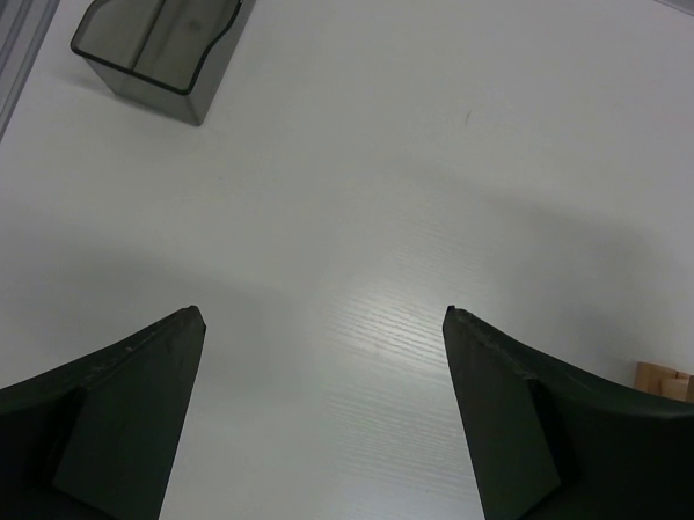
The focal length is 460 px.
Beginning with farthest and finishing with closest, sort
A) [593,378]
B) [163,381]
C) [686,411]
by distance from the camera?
1. [163,381]
2. [593,378]
3. [686,411]

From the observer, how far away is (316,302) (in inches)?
13.87

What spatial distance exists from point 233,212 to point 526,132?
0.848 feet

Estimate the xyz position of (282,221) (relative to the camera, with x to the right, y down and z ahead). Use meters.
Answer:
(-0.051, -0.030, 0.355)

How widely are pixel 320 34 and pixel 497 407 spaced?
0.356 m

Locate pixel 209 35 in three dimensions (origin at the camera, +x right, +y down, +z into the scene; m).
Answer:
(-0.110, -0.180, 0.361)

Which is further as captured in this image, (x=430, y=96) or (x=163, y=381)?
(x=430, y=96)

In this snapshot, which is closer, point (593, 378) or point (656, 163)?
point (593, 378)

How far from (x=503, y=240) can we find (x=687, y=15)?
295mm

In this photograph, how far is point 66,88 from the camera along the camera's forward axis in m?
0.340

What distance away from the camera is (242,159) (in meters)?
0.355

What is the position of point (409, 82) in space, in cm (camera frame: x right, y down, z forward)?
(5.3, -15.0, 38.3)

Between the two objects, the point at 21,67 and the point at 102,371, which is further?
the point at 21,67

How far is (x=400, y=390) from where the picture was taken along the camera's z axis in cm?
35.5

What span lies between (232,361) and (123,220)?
0.134m

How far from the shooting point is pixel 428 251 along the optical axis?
0.370m

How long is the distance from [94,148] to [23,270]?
4.04 inches

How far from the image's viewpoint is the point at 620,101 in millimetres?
413

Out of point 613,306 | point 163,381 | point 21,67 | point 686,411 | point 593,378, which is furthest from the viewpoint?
point 613,306

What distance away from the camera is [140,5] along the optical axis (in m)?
0.343

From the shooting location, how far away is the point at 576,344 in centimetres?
38.1

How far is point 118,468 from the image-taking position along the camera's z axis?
9.4 cm

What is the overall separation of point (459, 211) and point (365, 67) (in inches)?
5.64
